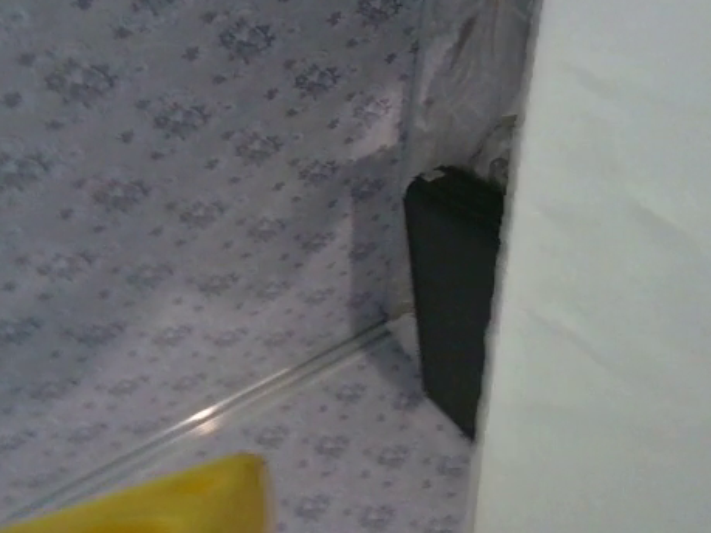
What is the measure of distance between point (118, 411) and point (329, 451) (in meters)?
0.284

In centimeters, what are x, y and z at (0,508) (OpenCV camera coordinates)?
(-43.6, 29.9, 78.5)

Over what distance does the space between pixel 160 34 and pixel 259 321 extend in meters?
0.422

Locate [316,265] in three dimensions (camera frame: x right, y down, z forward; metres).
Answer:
(-0.048, -0.001, 0.781)

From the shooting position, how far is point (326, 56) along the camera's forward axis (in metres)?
0.551

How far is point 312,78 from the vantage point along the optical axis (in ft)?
1.844

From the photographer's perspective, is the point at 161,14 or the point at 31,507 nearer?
the point at 161,14

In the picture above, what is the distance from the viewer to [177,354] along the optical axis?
75.8 centimetres

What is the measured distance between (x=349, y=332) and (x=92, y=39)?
61.2 cm

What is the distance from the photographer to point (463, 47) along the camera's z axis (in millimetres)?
514

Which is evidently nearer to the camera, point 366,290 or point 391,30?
point 391,30

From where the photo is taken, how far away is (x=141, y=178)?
54.4 centimetres

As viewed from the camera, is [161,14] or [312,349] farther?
[312,349]

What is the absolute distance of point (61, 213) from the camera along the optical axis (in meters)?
0.526

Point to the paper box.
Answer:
(651, 344)

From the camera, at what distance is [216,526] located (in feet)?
0.235

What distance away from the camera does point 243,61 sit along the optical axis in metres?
0.511

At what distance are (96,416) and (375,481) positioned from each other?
0.368m
